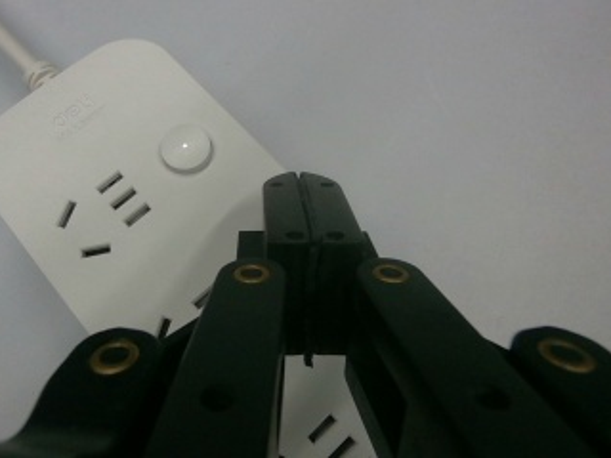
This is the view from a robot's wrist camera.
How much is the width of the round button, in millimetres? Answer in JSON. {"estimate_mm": 15}
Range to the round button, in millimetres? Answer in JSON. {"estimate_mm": 115}
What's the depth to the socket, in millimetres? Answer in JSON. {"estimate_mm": 112}
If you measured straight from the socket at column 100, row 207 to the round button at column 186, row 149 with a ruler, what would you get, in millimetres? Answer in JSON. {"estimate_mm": 28}
